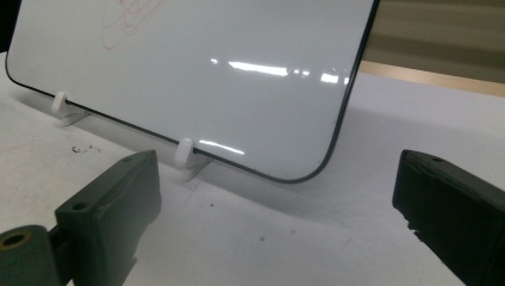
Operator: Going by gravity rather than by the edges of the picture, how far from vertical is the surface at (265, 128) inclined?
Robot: Approx. 41 deg
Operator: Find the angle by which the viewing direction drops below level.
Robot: Approx. 40 deg
